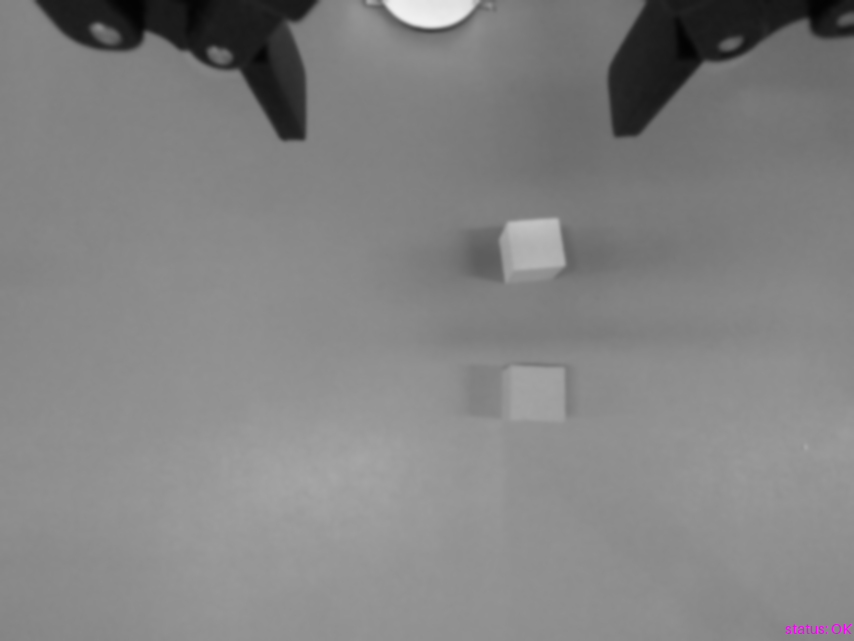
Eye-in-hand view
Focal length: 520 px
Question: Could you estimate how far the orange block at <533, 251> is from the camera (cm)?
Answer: about 60.2 cm

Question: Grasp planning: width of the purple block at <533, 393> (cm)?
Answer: about 6.9 cm

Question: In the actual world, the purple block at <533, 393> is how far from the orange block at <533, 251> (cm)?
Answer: about 16.4 cm

